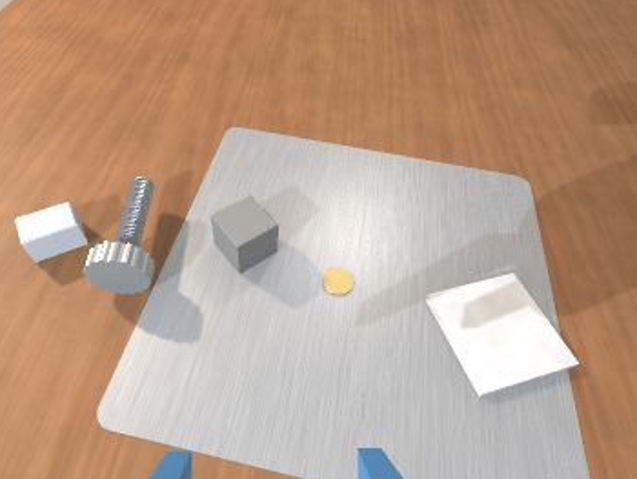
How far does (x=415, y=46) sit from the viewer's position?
590 millimetres

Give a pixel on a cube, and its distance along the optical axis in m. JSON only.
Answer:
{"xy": [244, 234], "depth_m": 0.307}

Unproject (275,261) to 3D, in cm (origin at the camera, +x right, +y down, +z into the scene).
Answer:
(-3.8, 1.9, 34.2)

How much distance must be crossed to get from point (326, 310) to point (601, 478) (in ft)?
0.673

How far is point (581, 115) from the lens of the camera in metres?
0.525

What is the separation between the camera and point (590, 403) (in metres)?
0.303

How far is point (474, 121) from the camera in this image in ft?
1.629

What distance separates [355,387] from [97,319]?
198 mm

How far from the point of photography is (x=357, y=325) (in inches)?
12.43

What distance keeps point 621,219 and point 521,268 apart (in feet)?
0.441

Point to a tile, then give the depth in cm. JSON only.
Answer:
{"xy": [499, 334], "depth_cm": 31.9}

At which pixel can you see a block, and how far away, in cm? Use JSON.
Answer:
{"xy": [51, 232], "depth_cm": 30.0}

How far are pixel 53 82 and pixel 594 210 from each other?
1.975 feet

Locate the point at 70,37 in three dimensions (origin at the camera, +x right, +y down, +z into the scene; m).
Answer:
(-0.331, -0.268, 0.520)

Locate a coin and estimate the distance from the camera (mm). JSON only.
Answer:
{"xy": [337, 281], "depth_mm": 335}

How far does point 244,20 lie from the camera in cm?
59.0

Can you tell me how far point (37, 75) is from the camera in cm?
46.3

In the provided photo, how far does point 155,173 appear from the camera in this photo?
388mm

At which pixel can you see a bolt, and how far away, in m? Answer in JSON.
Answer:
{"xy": [119, 259], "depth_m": 0.272}
